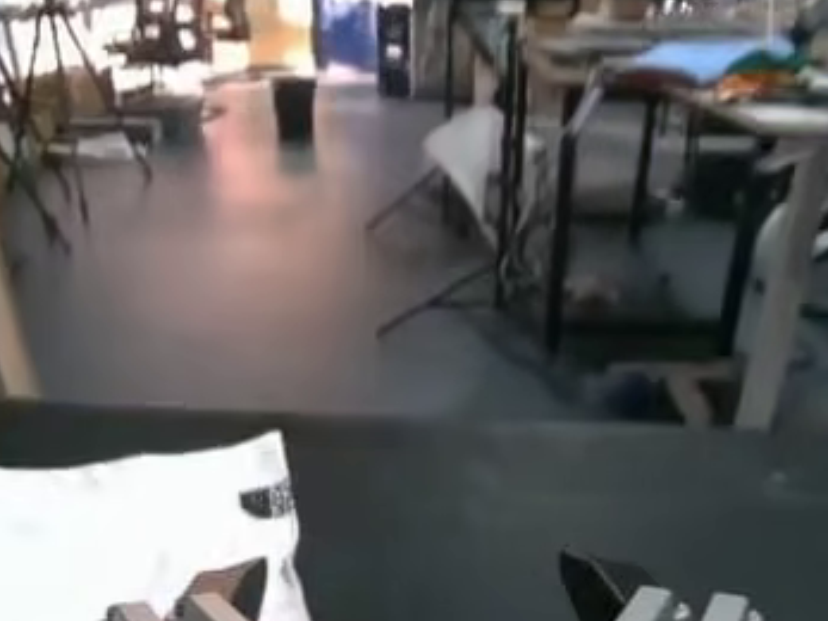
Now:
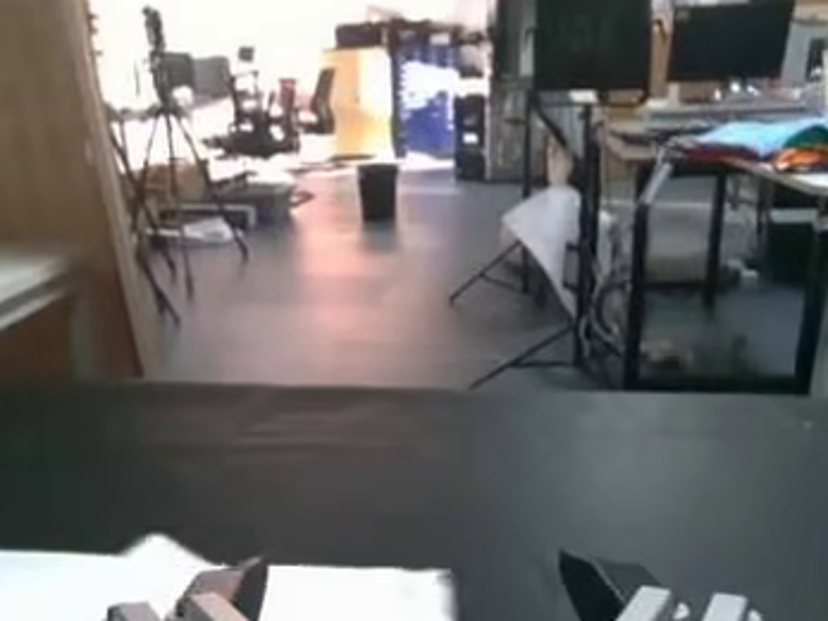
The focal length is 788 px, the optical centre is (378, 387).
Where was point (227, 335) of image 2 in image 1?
[125, 266]
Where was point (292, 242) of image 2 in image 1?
[200, 162]
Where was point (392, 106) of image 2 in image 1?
[312, 13]
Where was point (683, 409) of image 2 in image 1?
[614, 455]
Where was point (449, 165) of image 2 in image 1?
[372, 80]
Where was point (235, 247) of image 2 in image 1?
[136, 166]
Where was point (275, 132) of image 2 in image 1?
[184, 38]
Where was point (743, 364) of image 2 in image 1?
[668, 304]
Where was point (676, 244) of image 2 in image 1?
[603, 173]
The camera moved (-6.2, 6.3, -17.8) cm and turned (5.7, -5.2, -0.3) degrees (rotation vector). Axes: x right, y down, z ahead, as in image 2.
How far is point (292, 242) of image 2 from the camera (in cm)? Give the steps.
Same point in image 1: (200, 162)
Lens distortion: small
Without the rotation = (200, 162) rotated by (-5.7, 5.2, 0.3) degrees = (278, 247)
Shift in x = 278 - 292 = -14 px
Pixels from centre = 278 - 378 = -100 px
Depth = (focal length * move right - pixels from centre * move ahead) / shift = (788 * (-6.2) - (-100) * (-17.8)) / (-14) = (-4885.6 - 1780) / (-14) = -6665.6 / (-14) = 476.1 cm
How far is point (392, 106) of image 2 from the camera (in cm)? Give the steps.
Same point in image 1: (312, 13)
Lens distortion: small
Without the rotation = (312, 13) rotated by (-5.7, 5.2, 0.3) degrees = (387, 106)
Shift in x = 387 - 392 = -5 px, too small to triangulate
Depth ≈ 632.7 cm
